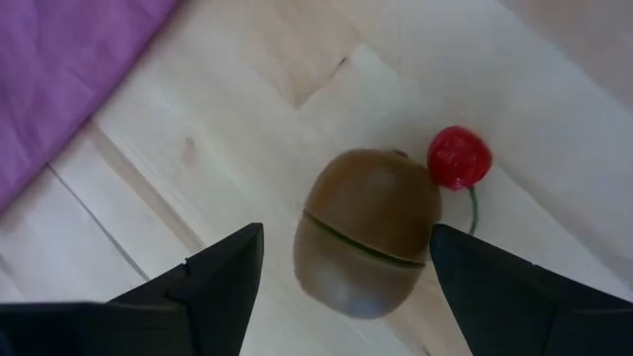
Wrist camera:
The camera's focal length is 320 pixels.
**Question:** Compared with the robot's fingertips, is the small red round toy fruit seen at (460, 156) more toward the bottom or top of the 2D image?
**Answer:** top

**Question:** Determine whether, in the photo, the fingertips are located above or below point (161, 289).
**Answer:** above

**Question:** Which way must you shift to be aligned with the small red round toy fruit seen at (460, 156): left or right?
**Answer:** right

